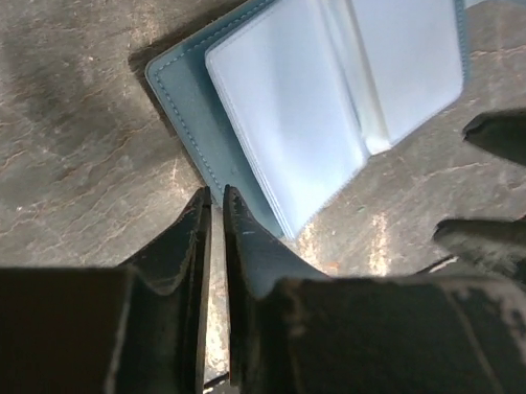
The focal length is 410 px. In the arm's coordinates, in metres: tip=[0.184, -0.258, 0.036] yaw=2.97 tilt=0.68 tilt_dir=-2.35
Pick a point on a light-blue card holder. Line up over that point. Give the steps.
Light-blue card holder: at (312, 77)
Spot straight below the gripper: (188, 173)
Offset right in the image ≈ 0.049 m
Offset up in the image ≈ 0.040 m
Image right, in the arm's axes = (cos(yaw), sin(yaw)) = (cos(2.97), sin(2.97)) = (-0.985, 0.171)
Image up, in the arm's axes = (-sin(yaw), cos(yaw)) = (-0.171, -0.985)
Move = offset right · image right + offset up · image up = 0.049 · (-0.985, 0.171) + 0.040 · (-0.171, -0.985) = (-0.055, -0.031) m
Target = tip + move = (0.184, -0.258) + (-0.055, -0.031) = (0.129, -0.289) m
Distance to move = √((-0.055)² + (-0.031)²) = 0.063 m
Lined up to begin with (within 0.02 m)? 0.063 ≥ 0.02, so no
